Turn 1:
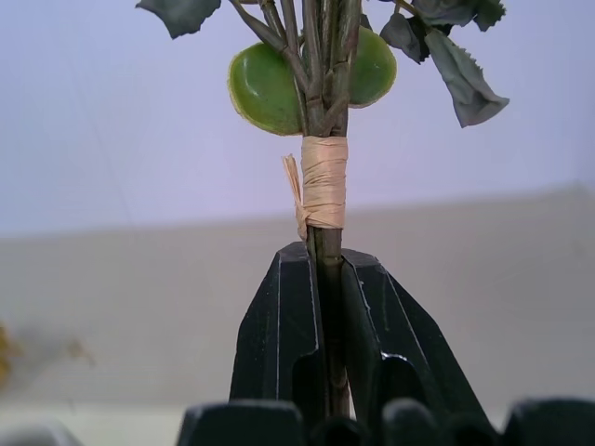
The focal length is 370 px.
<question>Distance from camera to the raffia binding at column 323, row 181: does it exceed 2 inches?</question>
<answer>Yep</answer>
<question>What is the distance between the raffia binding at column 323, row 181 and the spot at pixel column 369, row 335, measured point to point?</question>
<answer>Approx. 1.6 inches</answer>
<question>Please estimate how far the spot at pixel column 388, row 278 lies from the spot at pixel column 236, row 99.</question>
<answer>Approx. 2.2 inches</answer>
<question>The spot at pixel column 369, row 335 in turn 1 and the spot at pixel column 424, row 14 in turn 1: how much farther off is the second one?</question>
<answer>Approx. 1.7 inches</answer>
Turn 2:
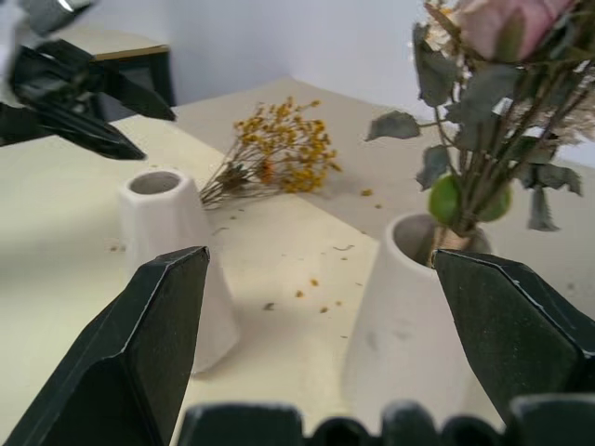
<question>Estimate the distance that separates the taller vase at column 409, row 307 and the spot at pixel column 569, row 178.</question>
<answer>Approx. 4.3 inches</answer>
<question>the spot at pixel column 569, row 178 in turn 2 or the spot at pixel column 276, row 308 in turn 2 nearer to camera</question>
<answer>The spot at pixel column 569, row 178 in turn 2</answer>
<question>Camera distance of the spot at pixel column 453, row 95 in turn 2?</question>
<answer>Approx. 6.3 inches</answer>
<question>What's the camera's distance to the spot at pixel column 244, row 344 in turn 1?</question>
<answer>Approx. 2.5 inches</answer>
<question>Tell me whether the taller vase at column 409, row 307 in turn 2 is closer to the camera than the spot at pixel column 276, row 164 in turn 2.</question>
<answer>Yep</answer>
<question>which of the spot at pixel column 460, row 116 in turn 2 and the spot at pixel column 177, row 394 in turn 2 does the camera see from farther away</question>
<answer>The spot at pixel column 460, row 116 in turn 2</answer>
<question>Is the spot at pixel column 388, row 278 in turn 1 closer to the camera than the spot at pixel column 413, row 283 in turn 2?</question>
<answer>Yep</answer>
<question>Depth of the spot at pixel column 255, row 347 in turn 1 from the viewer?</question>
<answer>Approx. 2.5 inches</answer>
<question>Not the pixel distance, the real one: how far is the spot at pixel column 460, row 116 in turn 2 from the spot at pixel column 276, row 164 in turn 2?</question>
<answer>Approx. 15.0 inches</answer>
